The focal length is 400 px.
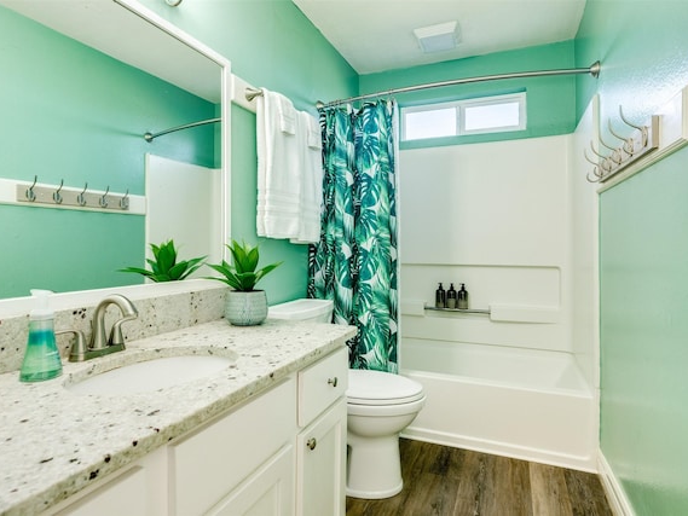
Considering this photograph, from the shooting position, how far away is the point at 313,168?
2143 millimetres

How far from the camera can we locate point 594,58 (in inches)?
81.4

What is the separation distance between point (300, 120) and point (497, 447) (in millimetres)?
2003

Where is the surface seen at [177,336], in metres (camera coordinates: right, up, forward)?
(-0.53, -0.25, 1.24)

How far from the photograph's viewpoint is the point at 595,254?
6.59 ft

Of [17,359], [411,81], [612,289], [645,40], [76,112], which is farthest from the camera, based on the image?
[411,81]

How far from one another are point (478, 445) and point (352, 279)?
1115mm

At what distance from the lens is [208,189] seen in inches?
61.6

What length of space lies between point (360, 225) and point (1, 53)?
5.25 ft

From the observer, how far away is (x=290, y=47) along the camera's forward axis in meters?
2.18

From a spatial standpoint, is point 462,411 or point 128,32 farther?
point 462,411

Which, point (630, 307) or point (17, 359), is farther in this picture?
point (630, 307)

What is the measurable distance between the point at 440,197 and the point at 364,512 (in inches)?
83.6

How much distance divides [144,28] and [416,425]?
2.24 meters

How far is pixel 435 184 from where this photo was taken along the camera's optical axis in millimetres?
3002

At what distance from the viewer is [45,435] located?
578mm

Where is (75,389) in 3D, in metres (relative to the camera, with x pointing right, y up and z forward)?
(-0.60, -0.29, 0.87)

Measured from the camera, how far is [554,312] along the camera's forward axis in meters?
2.70

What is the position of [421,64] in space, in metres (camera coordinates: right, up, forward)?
(0.58, 1.46, 3.01)

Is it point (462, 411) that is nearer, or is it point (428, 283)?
point (462, 411)

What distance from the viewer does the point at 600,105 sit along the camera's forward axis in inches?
76.8

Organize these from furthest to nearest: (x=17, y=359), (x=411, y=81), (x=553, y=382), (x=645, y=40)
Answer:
(x=411, y=81) > (x=553, y=382) > (x=645, y=40) > (x=17, y=359)

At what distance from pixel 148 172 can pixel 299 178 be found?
84 centimetres
